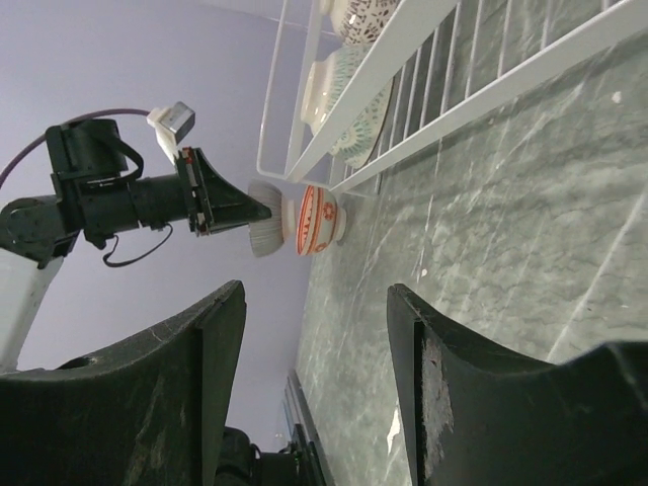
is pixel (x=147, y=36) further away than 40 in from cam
No
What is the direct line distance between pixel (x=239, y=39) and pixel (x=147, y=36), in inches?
A straight line from pixel (x=239, y=39) to pixel (x=147, y=36) would be 7.0 in long.
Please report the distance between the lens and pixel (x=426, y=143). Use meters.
The z-distance from the camera to pixel (x=426, y=143) is 0.240 m.
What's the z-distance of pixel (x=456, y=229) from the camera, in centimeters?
Pixel (x=456, y=229) is at a depth of 27.8 cm.
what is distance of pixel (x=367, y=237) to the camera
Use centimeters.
In this image, the depth of pixel (x=367, y=237) is roughly 47.9 cm.
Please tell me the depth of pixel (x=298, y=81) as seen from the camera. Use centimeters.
Measured from the camera, pixel (x=298, y=81) is 83.9 cm away.
